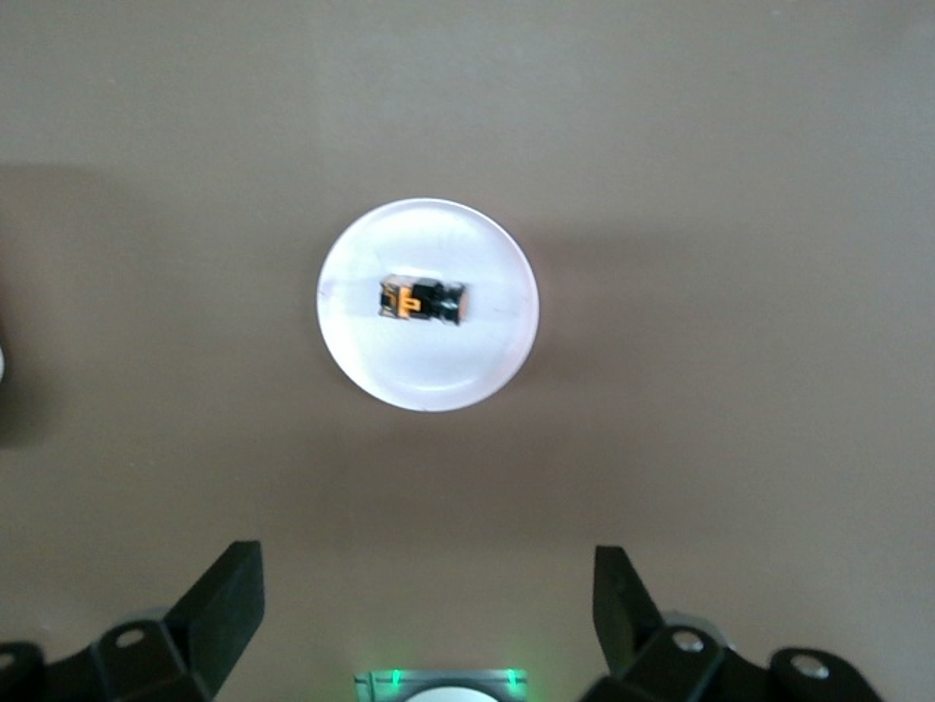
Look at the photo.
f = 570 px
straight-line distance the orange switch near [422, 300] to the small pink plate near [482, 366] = 9.1 cm
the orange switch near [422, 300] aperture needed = 3.3 cm
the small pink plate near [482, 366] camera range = 50.8 cm
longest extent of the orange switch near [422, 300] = 6.9 cm
